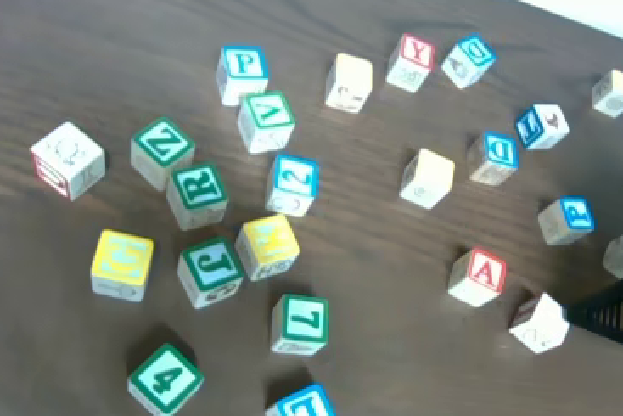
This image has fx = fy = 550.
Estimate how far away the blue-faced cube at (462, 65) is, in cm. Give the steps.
Actual size ≈ 4.4 cm
Edges: (450, 78), (486, 42)
Apparent size = √((486 − 450)² + (78 − 42)²) = 51 px
Depth = focal length × actual size ÷ apparent size = 550 × 4.4 ÷ 51 = 47.5 cm
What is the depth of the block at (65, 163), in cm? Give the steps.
Actual size ≈ 3.8 cm
Edges: (47, 182), (89, 140)
Apparent size = √((89 − 47)² + (182 − 140)²) = 59 px
Depth = focal length × actual size ÷ apparent size = 550 × 3.8 ÷ 59 = 35.4 cm
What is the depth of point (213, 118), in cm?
41.4
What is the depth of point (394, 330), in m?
0.401
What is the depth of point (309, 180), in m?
0.384
